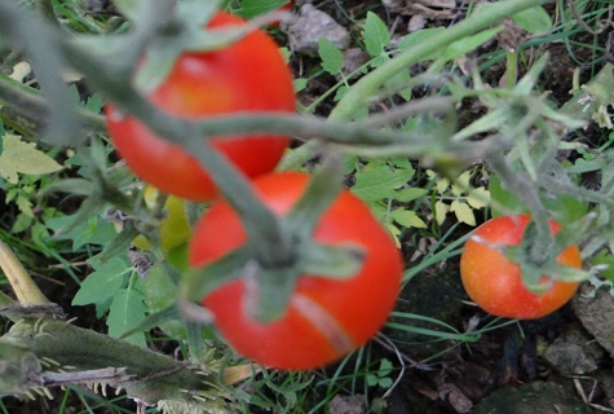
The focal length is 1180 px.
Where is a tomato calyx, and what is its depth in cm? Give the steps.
Position in the image: (285, 261)
Edge pixels: (193, 300), (341, 185)
Span in pixels = √((341 - 193)² + (300 - 185)²) = 187 px
Actual span ≈ 3.6 cm
Depth = focal length × actual span / span in pixels = 1180 × 3.6 / 187 = 22.7 cm
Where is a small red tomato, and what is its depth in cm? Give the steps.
Position in the image: (313, 296)
Edge pixels: (191, 260), (396, 296)
Span in pixels = √((396 - 191)² + (296 - 260)²) = 208 px
Actual span ≈ 4.2 cm
Depth = focal length × actual span / span in pixels = 1180 × 4.2 / 208 = 23.8 cm
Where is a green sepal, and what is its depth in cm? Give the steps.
Position in the image: (331, 260)
Edge pixels: (297, 263), (363, 260)
Span in pixels = √((363 - 297)² + (263 - 260)²) = 66 px
Actual span ≈ 1.2 cm
Depth = focal length × actual span / span in pixels = 1180 × 1.2 / 66 = 21.5 cm
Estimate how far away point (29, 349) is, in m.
0.332
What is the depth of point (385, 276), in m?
0.239
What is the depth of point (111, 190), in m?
0.267
